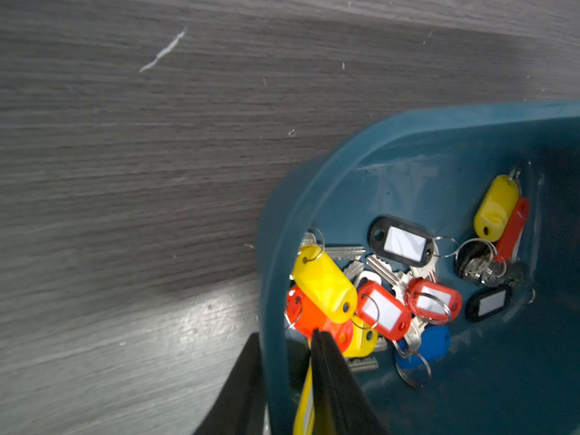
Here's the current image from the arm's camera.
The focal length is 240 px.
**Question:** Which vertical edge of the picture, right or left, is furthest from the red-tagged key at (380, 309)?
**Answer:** Left.

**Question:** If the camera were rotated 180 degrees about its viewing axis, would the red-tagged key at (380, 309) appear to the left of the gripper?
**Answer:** Yes.

